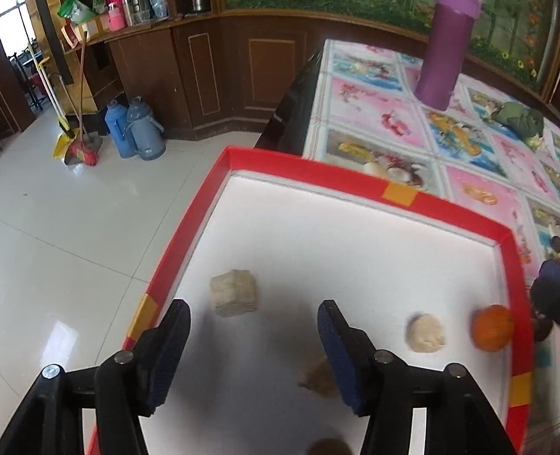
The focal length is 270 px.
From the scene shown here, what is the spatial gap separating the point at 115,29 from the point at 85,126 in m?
0.806

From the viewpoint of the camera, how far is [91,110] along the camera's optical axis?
1.403 meters

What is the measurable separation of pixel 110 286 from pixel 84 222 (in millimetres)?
455

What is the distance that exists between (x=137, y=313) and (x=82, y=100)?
1982mm

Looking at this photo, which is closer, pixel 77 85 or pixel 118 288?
pixel 118 288

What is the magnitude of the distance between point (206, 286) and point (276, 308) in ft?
0.144

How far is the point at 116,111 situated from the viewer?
1.168m

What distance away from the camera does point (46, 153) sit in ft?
4.997

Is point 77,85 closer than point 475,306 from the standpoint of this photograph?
No

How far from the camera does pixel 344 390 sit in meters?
0.076

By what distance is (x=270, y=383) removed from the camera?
0.125 m

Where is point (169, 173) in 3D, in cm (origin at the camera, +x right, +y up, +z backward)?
(-58.9, 29.4, -132.5)

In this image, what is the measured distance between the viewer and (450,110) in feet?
1.165

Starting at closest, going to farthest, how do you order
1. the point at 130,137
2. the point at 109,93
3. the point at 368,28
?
the point at 368,28 < the point at 130,137 < the point at 109,93

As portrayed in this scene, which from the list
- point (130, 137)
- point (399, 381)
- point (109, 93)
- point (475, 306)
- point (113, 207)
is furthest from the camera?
point (109, 93)

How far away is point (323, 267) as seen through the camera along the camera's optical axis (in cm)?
16.9

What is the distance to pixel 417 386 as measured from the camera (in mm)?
67

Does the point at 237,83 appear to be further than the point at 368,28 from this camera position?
Yes

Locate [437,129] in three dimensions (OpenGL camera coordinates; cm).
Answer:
(22.2, 13.5, -30.7)

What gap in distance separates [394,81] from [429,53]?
10.2 cm

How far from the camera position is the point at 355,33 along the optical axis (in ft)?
3.036

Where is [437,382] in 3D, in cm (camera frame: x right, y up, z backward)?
(5.5, -5.1, -6.7)

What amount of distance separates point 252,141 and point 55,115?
2.435 metres
